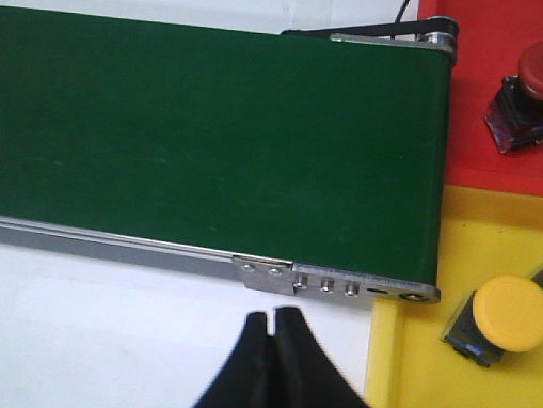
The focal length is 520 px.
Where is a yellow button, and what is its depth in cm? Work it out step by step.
Location: (511, 306)
Edge pixels: (487, 338), (538, 286)
Span in the image = √((538 - 487)² + (338 - 286)²) = 73 px
Real span ≈ 3.7 cm
Distance = focal length × real span / span in the image = 520 × 3.7 / 73 = 26.4 cm
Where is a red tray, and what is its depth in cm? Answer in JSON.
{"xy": [506, 6], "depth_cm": 42.4}
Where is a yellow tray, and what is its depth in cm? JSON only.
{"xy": [542, 402], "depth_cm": 31.5}
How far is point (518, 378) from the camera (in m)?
0.320
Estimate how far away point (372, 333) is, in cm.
30.9
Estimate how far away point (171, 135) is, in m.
0.325
